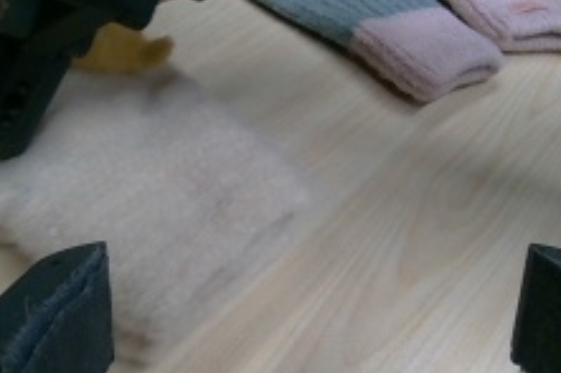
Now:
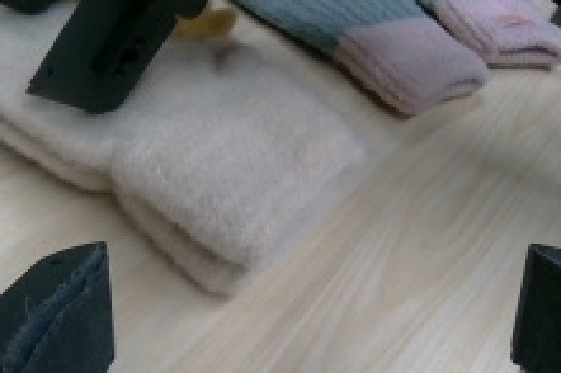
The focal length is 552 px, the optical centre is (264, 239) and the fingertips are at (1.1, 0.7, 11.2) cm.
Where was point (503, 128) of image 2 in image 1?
[519, 112]
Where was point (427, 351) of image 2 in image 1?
[445, 325]
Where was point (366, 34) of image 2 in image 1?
[380, 25]
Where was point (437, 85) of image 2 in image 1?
[452, 72]
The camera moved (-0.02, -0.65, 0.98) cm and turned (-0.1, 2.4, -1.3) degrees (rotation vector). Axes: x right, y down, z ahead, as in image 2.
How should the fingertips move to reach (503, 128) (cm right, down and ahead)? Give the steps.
Same point in image 1: (519, 112)
Lens distortion: small
With the camera's turn undone = (519, 112) rotated by (0.1, -2.4, 1.3) degrees = (494, 119)
Shift in x = 494 - 503 = -9 px, too small to triangulate
Estimated depth ≈ 28.4 cm
Right of the camera = (x - centre x) * depth / focal length = (503 - 264) * 28.4 / 552 = 12.3 cm
Down from the camera = (y - centre y) * depth / focal length = (128 - 239) * 28.4 / 552 = -5.7 cm
Offset = (right, down, depth) - fingertips = (12.3, -5.7, 28.4) - (1.1, 0.7, 11.2) = (11.2, -6.4, 17.2) cm
Between the fingers? no
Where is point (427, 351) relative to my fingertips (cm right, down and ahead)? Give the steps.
Same point in image 1: (445, 325)
Lens distortion: small
With the camera's turn undone = (445, 325) rotated by (0.1, -2.4, 1.3) degrees = (418, 327)
Shift in y = 327 - 351 = -24 px
Pixels from centre = 327 - 239 = 88 px
Depth = (focal length * move down - pixels from centre * move ahead) / shift = (552 * (-0.65) - 88 * 0.98) / (-24) = (-358.8 - 86.24) / (-24) = -445.04 / (-24) = 18.5 cm
Right of the camera = (x - centre x) * depth / focal length = (427 - 264) * 18.5 / 552 = 5.5 cm
Down from the camera = (y - centre y) * depth / focal length = (351 - 239) * 18.5 / 552 = 3.8 cm
Offset = (right, down, depth) - fingertips = (5.5, 3.8, 18.5) - (1.1, 0.7, 11.2) = (4.4, 3.1, 7.3) cm
Between the fingers? no
